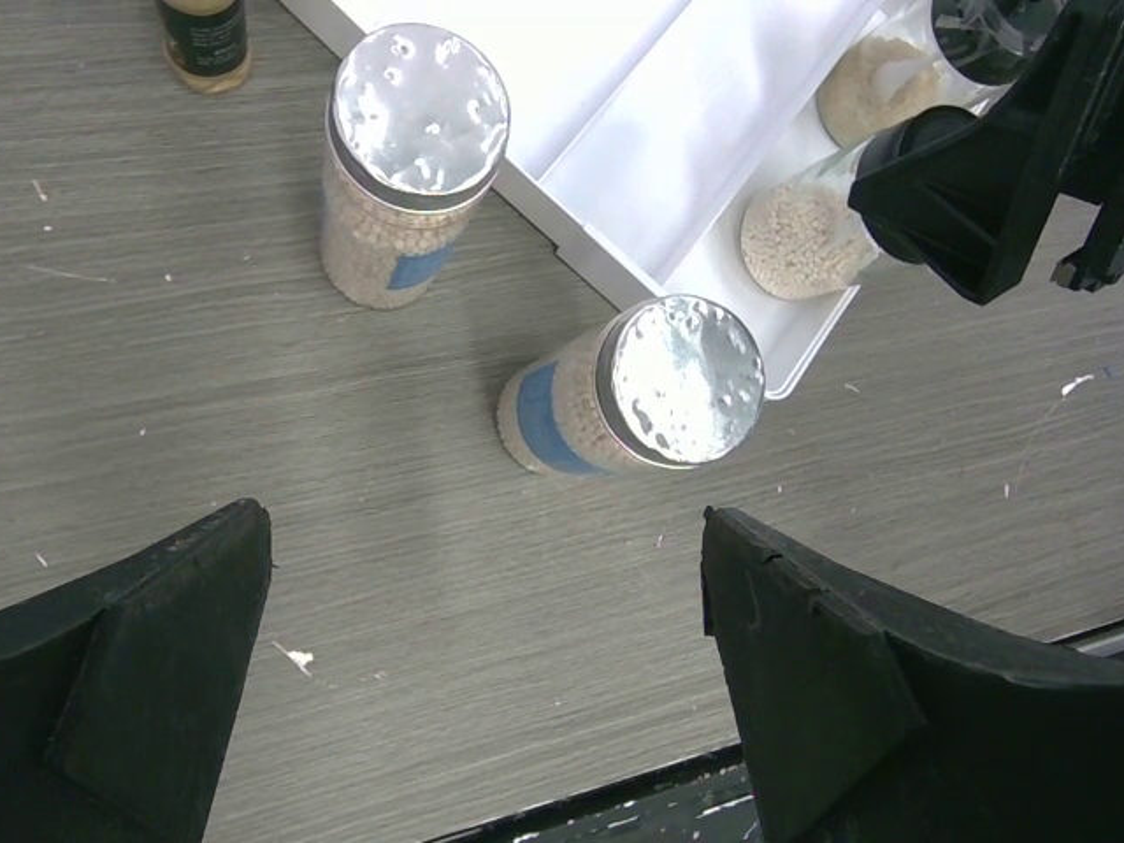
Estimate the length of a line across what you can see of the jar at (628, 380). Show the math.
Actual size ≈ 5.3 cm
Opposite edges: (624, 311), (635, 468)
Apparent size = √((635 − 624)² + (468 − 311)²) = 157 px
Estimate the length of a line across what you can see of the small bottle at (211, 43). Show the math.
Actual size ≈ 3.8 cm
Opposite edges: (163, 49), (247, 40)
Apparent size = √((247 − 163)² + (49 − 40)²) = 84 px
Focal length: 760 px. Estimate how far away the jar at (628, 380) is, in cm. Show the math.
Distance = focal length × actual size ÷ apparent size = 760 × 5.3 ÷ 157 = 25.7 cm
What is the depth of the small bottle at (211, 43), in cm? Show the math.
Distance = focal length × actual size ÷ apparent size = 760 × 3.8 ÷ 84 = 34.4 cm
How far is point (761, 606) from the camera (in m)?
0.115
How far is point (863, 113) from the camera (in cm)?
41.7
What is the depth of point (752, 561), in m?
0.118
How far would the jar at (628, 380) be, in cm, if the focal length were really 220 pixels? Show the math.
Distance = focal length × actual size ÷ apparent size = 220 × 5.3 ÷ 157 = 7.4 cm
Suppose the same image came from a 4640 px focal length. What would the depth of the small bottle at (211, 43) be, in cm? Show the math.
Distance = focal length × actual size ÷ apparent size = 4640 × 3.8 ÷ 84 = 209.9 cm
